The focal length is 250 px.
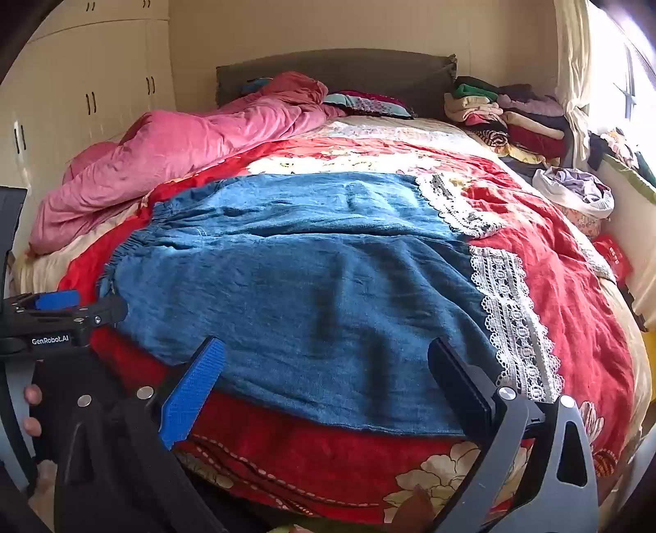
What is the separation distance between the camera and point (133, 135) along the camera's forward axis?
42.4cm

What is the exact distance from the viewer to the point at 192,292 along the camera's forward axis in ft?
0.731

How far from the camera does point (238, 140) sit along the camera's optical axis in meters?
0.664

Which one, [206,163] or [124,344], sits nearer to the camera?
[124,344]

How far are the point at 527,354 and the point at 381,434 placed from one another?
5.21 inches

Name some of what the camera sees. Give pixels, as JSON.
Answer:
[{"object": "white lace hem", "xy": [512, 320]}, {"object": "pale crumpled garment", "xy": [574, 188]}, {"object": "red floral bedspread", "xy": [574, 287]}]

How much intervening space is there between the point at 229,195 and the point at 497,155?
1.633 m

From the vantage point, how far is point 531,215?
0.975ft

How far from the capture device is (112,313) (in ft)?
0.438

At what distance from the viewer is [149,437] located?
0.043 meters

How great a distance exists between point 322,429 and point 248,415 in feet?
0.179

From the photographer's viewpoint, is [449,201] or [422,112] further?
[422,112]

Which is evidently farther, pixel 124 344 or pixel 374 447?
pixel 124 344

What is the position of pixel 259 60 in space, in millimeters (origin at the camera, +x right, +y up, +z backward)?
(-594, 1893, -1624)

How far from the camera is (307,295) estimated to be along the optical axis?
8.36 inches

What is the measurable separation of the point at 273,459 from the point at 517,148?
1891 millimetres

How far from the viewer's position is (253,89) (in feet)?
5.471

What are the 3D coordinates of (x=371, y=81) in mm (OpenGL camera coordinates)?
(362, 1494, -1563)
